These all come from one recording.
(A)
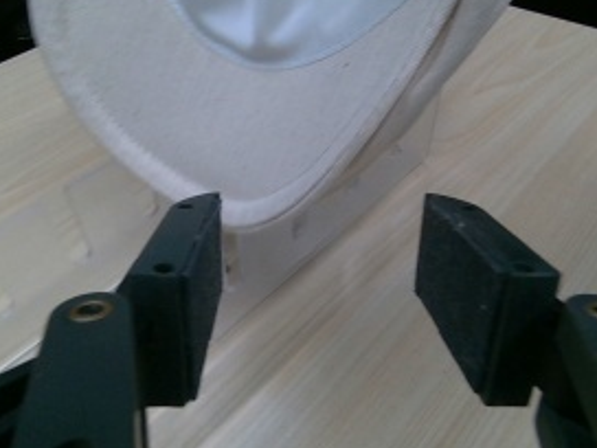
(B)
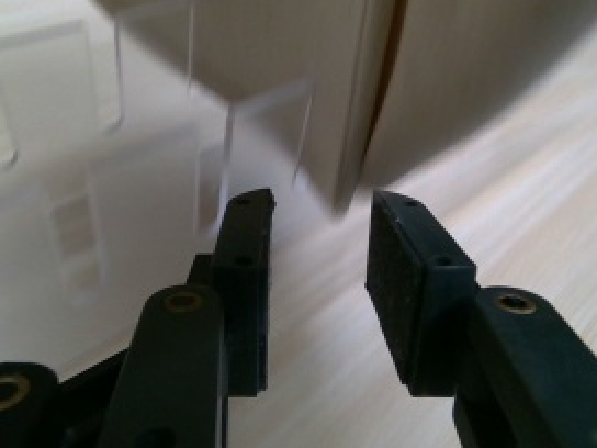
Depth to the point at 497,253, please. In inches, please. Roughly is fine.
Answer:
About 8 inches.
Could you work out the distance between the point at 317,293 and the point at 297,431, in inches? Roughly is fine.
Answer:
~2 inches
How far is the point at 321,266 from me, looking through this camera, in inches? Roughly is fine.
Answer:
Roughly 7 inches from the viewpoint.
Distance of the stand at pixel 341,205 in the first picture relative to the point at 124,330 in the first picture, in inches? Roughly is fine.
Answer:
Best guess: 8 inches.
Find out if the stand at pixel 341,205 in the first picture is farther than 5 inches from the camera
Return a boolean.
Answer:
True
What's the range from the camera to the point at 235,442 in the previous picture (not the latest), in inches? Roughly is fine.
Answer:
The camera is 7 inches from the point at 235,442 in the previous picture (not the latest).
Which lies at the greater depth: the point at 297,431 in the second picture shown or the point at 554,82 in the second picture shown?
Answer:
I'd go with the point at 554,82 in the second picture shown.
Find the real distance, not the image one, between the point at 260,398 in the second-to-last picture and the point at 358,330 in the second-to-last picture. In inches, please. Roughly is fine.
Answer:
That's roughly 2 inches.
